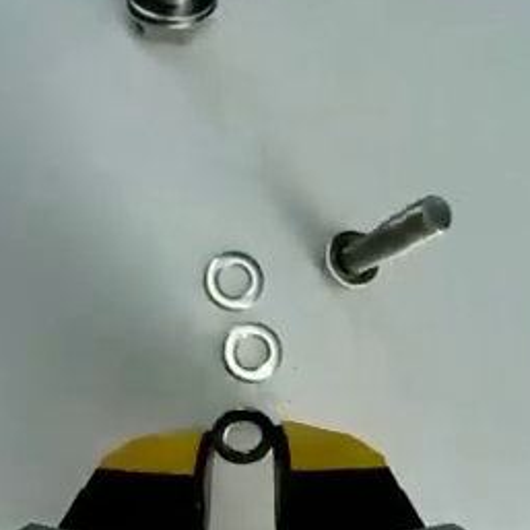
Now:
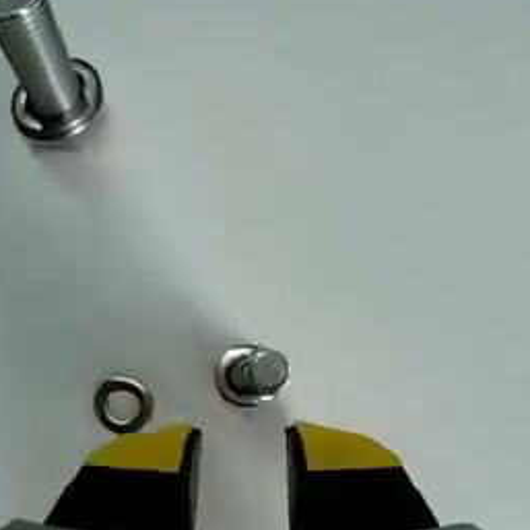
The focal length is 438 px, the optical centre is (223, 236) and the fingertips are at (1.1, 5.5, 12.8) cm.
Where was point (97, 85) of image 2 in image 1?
out of view
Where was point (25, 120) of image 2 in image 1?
[140, 7]
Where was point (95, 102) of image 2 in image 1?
[213, 2]
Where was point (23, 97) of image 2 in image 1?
out of view
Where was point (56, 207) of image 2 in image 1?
[163, 97]
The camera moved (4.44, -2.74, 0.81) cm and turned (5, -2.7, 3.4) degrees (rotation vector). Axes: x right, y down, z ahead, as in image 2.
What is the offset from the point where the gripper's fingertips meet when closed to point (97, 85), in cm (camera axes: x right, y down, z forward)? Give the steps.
Match in image 1: out of view, so can't triangulate
Estimated depth ≈ 15.3 cm
Right of the camera ≈ -4.7 cm
Down from the camera ≈ -5.7 cm
Offset = (right, down, depth) − fingertips = (-4.7, -5.7, 15.3) − (1.1, 5.5, 12.8) = (-5.8, -11.2, 2.5) cm
Would closing now pinch that exact spot? no
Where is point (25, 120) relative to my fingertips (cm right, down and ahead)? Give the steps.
Match in image 1: (140, 7)
Lens distortion: large, but it has little effect on this depth
Without the rotation = (140, 7) rotated by (-5, 2.7, -3.4) degrees = (152, 60)
Disparity in x = 152 − 25 = 127 px
Pixels from centre = 152 − 223 = -71 px
Depth = (focal length × move right − pixels from centre × move ahead) ÷ disparity = (438 × 4.44 − (-71) × 0.81) ÷ 127 = (1944.72 − (-57.51)) ÷ 127 = 2002.23 ÷ 127 = 15.8 cm
Right of the camera ≈ -8.0 cm
Down from the camera ≈ -4.6 cm
Offset = (right, down, depth) − fingertips = (-8.0, -4.6, 15.8) − (1.1, 5.5, 12.8) = (-9.1, -10.1, 3.0) cm
Would closing now pinch that exact spot? no
